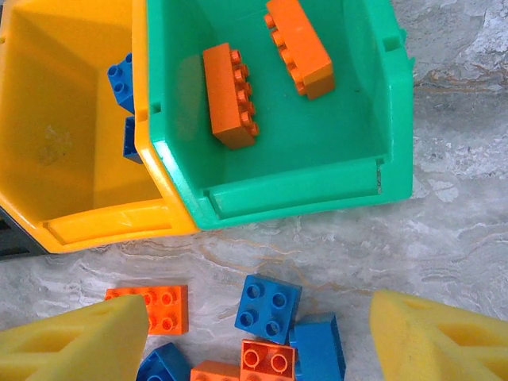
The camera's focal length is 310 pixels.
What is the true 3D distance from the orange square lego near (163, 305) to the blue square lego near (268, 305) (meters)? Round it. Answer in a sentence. As the crow flies, the orange square lego near (163, 305) to the blue square lego near (268, 305) is 0.07 meters.
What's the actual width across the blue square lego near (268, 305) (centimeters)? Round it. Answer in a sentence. The estimated width of the blue square lego near (268, 305) is 3 centimeters.
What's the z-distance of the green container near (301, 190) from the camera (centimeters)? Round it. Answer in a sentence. The green container near (301, 190) appears at a camera distance of 16 centimeters.
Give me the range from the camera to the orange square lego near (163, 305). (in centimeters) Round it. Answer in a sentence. The range from the camera to the orange square lego near (163, 305) is 21 centimeters.
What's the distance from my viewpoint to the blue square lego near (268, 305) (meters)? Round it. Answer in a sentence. Measured from the camera, the blue square lego near (268, 305) is 0.18 meters away.
